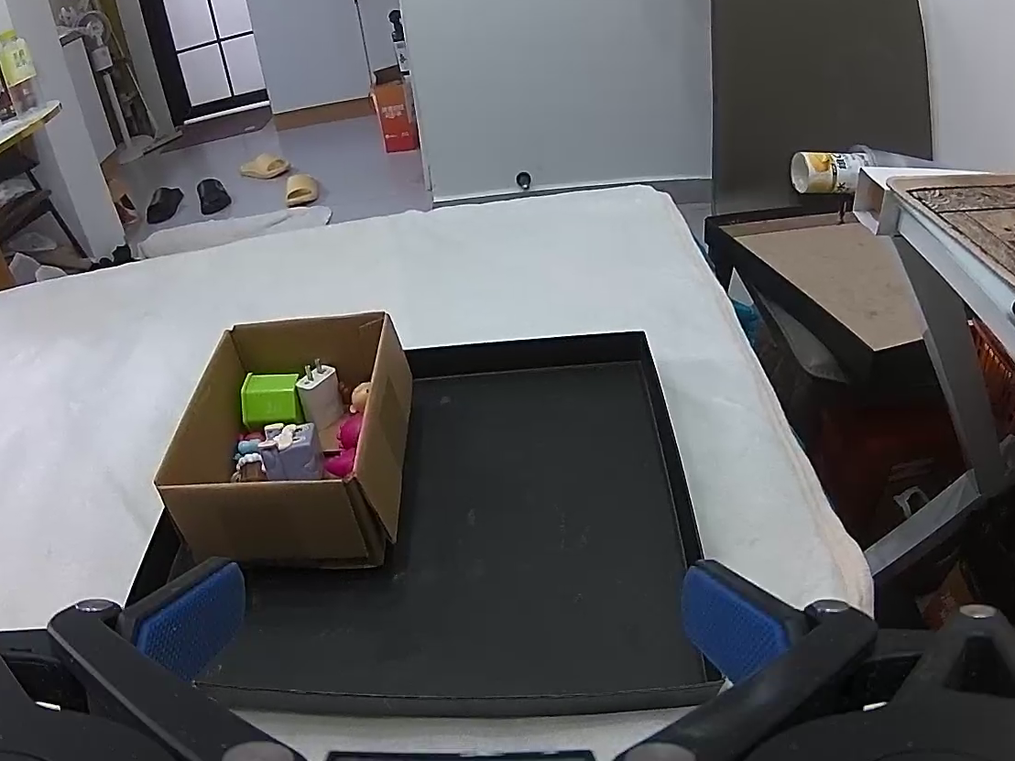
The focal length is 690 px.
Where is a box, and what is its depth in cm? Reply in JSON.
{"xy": [332, 525], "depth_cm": 45.1}
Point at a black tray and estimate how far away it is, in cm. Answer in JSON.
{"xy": [525, 591], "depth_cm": 46.5}
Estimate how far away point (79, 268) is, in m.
1.831
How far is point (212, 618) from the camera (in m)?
0.113
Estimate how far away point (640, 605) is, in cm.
44.3
